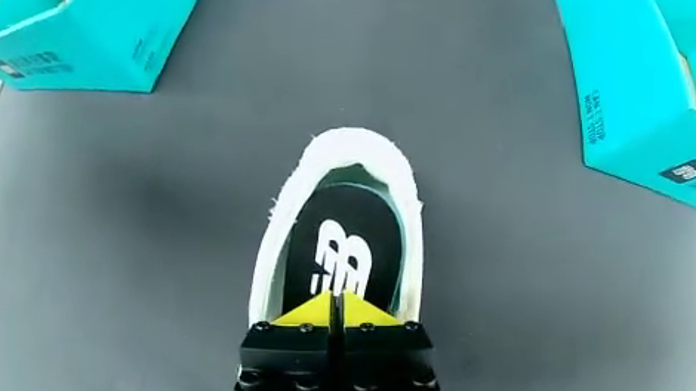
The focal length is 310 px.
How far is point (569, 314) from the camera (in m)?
0.20
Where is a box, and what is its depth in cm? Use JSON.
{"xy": [105, 39], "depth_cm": 17.7}
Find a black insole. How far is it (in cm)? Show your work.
Position in the image: (345, 243)
Endpoints: (289, 248), (402, 248)
Size in pixels = 402 - 289 = 113 px
Actual size: about 5.0 cm
Distance from the camera = focal length * actual size / size in pixels = 310 * 5.0 / 113 = 13.7 cm
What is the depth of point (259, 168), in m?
0.24
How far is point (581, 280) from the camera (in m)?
0.20
